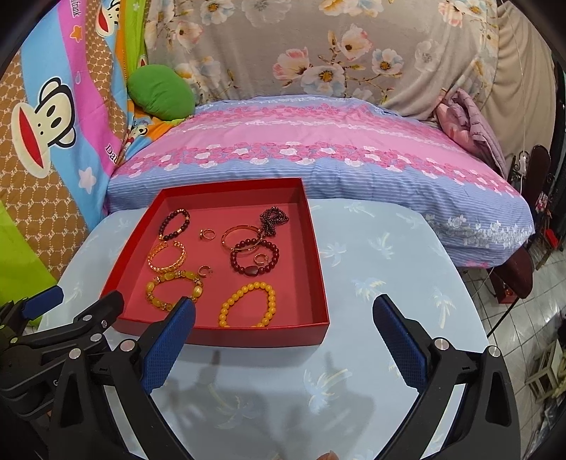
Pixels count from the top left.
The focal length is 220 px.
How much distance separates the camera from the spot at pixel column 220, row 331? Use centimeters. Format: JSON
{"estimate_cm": 16.1}

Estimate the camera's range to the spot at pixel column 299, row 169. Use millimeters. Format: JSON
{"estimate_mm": 391}

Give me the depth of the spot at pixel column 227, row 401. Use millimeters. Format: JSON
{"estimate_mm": 153}

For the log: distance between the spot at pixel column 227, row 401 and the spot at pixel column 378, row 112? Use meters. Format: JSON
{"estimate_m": 1.155}

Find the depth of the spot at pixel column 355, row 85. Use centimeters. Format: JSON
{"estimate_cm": 86.5}

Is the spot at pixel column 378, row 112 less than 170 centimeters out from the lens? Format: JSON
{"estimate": true}

